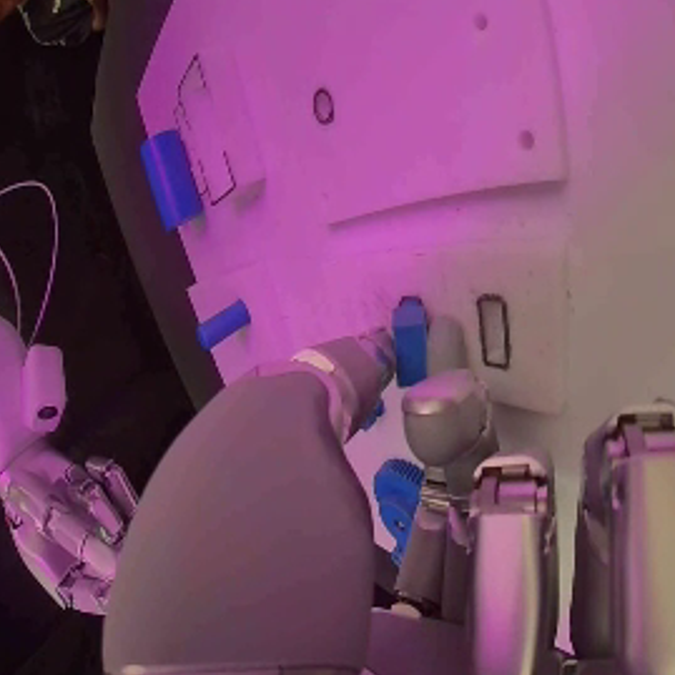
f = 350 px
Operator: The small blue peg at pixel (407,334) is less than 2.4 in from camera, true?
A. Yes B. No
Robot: B. No
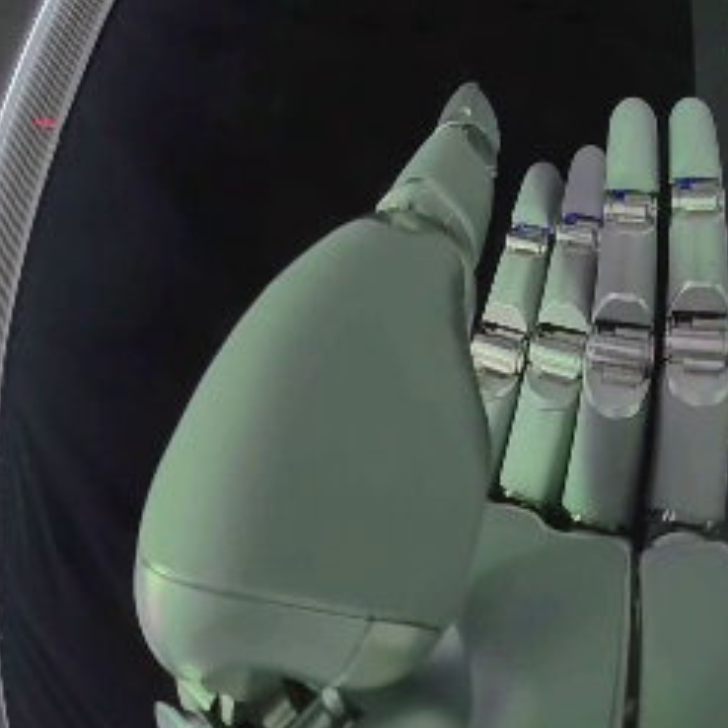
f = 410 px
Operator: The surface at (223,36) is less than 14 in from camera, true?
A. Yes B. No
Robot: B. No
